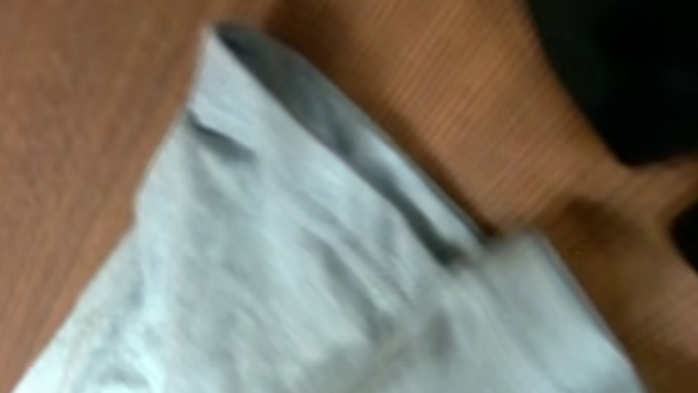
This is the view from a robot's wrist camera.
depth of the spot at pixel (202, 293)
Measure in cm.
I'd say 20 cm.
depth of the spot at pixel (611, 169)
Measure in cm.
I'd say 13 cm.
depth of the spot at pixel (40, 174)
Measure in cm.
I'd say 24 cm.
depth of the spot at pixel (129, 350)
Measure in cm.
I'd say 23 cm.
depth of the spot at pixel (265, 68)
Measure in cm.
I'd say 17 cm.
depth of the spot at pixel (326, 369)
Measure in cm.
I'd say 18 cm.
